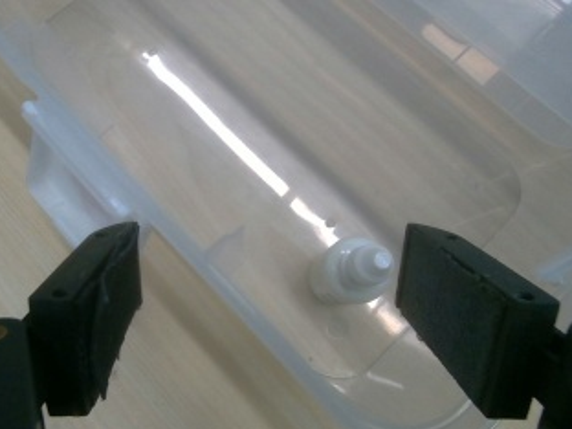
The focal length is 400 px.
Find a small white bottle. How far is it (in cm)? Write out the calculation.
Position in the image: (351, 274)
Edge pixels: (352, 239), (352, 303)
Size in pixels = 303 − 239 = 64 px
Physical size ≈ 2.8 cm
Depth = focal length × physical size ÷ size in pixels = 400 × 2.8 ÷ 64 = 17.5 cm
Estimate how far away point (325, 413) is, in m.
0.215
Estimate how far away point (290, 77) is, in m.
0.259
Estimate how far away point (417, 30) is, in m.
0.263
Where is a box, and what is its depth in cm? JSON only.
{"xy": [277, 127], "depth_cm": 25.2}
